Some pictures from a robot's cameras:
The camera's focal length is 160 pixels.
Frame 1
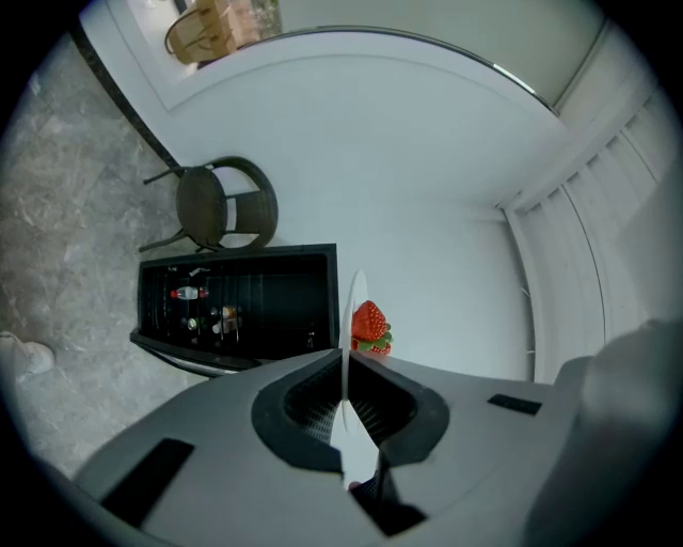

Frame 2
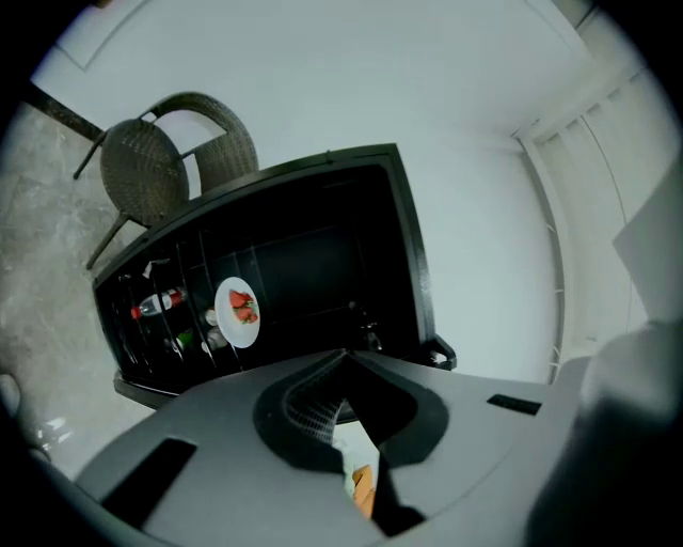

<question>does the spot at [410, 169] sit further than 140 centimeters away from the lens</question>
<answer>no</answer>
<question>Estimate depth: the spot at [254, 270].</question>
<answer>49.1 centimeters</answer>
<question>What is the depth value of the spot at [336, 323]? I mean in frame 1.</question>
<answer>48.0 centimeters</answer>
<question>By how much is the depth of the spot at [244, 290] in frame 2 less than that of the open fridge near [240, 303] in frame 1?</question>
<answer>43.3 centimeters</answer>
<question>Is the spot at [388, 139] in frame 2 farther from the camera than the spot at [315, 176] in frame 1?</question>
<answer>no</answer>
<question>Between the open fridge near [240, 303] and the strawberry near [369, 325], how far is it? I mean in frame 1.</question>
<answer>83.7 centimeters</answer>
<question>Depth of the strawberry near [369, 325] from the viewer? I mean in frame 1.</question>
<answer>13.2 centimeters</answer>
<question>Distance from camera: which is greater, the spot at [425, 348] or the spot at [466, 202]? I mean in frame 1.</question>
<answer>the spot at [466, 202]</answer>
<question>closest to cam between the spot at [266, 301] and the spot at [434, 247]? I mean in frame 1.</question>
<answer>the spot at [266, 301]</answer>
